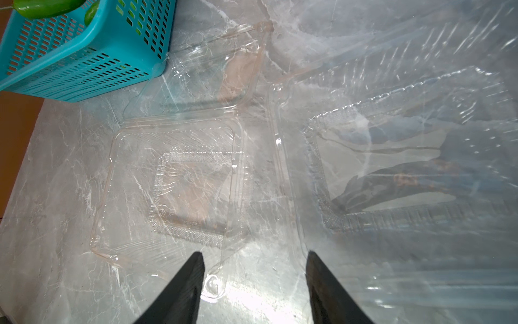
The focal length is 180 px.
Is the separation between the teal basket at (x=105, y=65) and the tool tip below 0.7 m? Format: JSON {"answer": true}
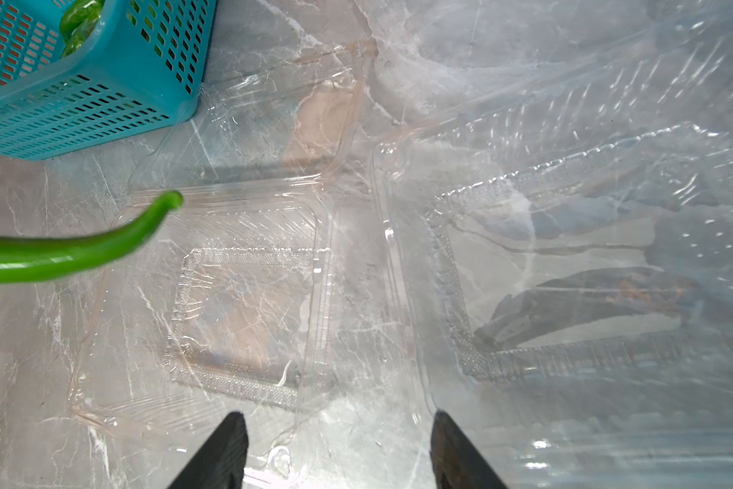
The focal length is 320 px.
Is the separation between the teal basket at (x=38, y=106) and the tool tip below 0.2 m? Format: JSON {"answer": false}
